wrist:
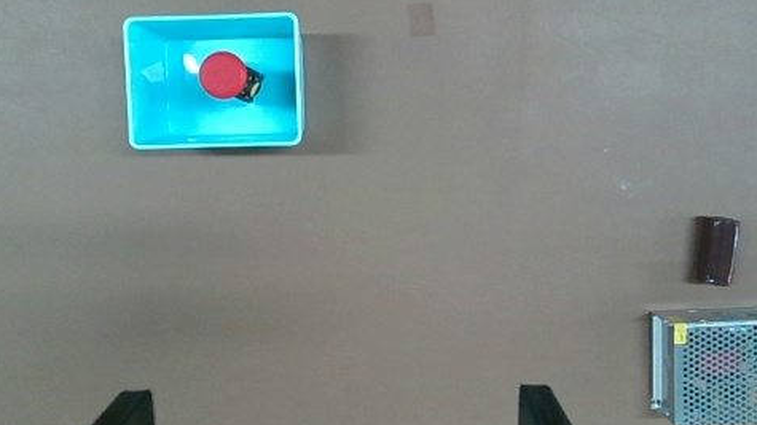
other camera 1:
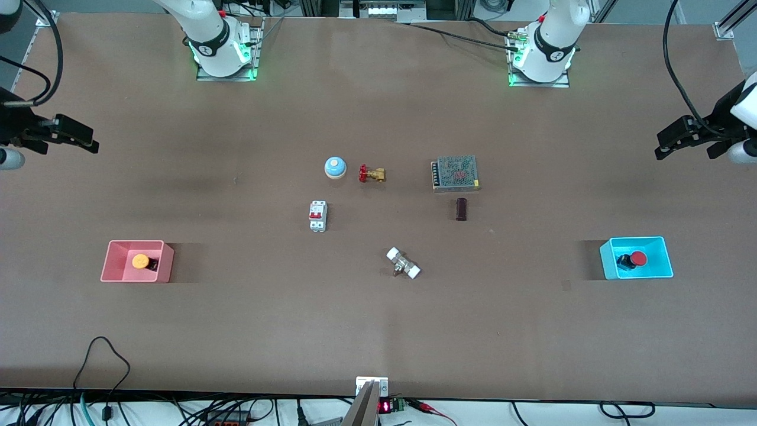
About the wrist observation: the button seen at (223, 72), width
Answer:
37mm.
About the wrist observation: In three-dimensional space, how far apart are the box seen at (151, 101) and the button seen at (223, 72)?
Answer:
93mm.
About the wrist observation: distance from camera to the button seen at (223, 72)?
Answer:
497mm.
